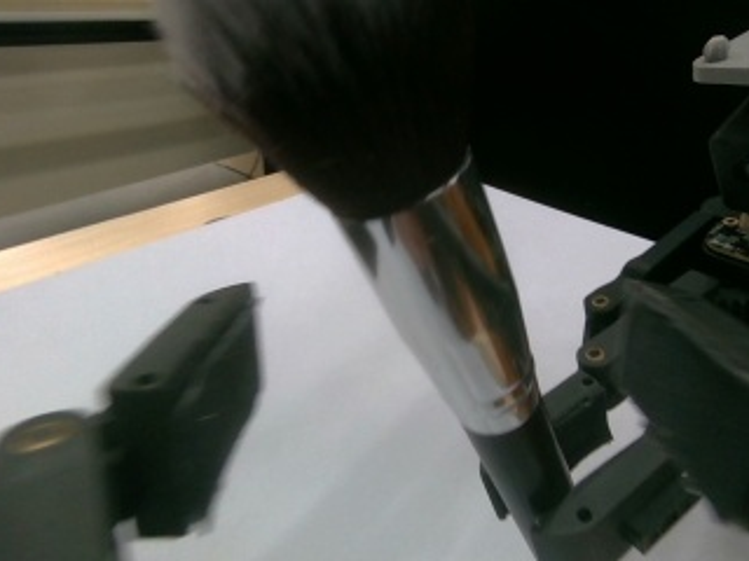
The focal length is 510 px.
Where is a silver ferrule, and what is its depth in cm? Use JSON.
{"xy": [429, 251], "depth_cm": 7.0}
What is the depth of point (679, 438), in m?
0.080
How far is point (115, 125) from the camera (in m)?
1.422
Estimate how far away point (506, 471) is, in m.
0.103
